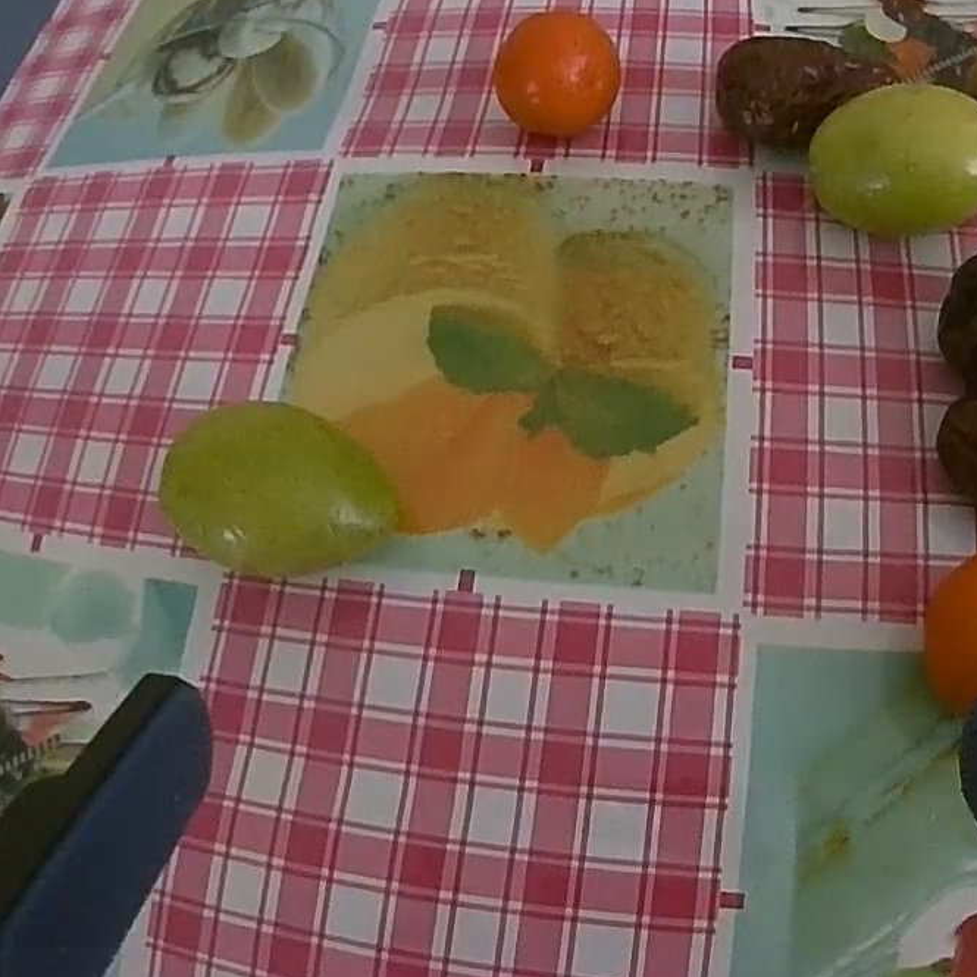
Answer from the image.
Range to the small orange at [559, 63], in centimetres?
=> Relative to the camera, the small orange at [559, 63] sits at a depth of 22.9 centimetres.
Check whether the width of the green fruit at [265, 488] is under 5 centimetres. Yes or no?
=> yes
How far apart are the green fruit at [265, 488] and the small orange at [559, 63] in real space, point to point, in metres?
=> The green fruit at [265, 488] and the small orange at [559, 63] are 0.134 metres apart.
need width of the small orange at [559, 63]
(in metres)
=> The width across the small orange at [559, 63] works out to 0.035 metres.
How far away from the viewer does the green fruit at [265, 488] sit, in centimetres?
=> From where the picture was taken, the green fruit at [265, 488] is about 18.0 centimetres away.
